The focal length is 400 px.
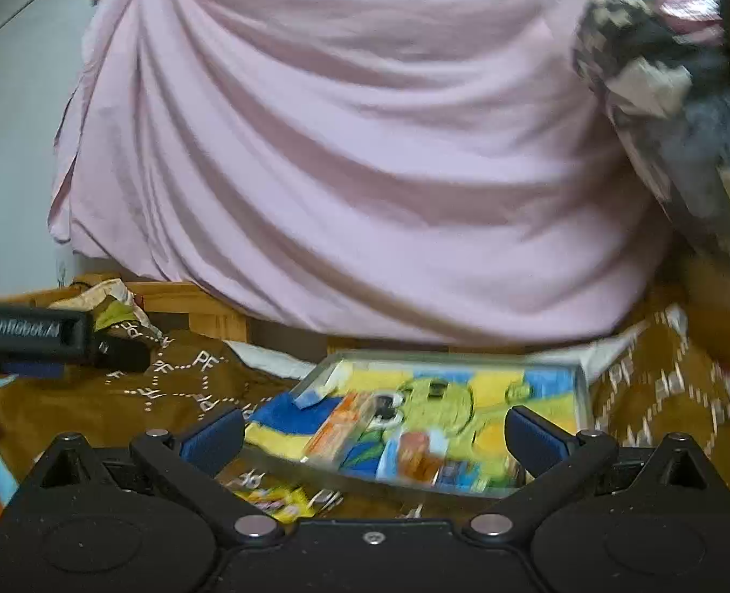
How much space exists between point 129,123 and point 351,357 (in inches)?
24.77

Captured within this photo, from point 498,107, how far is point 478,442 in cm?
49.4

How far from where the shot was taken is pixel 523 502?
6.0cm

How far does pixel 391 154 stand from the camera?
57.6 centimetres

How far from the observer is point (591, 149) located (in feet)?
1.757

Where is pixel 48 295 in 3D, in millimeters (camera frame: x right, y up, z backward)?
(-595, 10, -586)

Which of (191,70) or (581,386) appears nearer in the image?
(581,386)

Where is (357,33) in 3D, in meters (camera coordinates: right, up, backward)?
(-0.015, 0.438, -0.569)

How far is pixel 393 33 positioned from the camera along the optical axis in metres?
0.561

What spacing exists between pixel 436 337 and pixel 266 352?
0.873 feet

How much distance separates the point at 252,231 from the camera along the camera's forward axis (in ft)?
1.986

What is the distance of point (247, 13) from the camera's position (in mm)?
589

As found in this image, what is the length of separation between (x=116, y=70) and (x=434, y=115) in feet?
2.165

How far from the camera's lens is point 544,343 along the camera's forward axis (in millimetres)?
529

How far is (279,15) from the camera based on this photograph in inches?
22.81

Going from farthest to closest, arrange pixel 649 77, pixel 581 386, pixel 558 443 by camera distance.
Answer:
pixel 581 386 → pixel 649 77 → pixel 558 443

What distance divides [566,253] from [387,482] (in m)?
0.420

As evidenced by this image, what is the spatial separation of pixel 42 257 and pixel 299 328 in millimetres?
788

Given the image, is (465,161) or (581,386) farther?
(465,161)

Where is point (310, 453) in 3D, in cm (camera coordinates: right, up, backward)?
(-5.4, -15.3, -37.2)

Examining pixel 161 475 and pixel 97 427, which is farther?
pixel 97 427

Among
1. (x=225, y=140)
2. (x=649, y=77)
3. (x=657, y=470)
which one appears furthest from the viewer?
(x=225, y=140)

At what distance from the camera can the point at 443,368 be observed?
54.3 cm
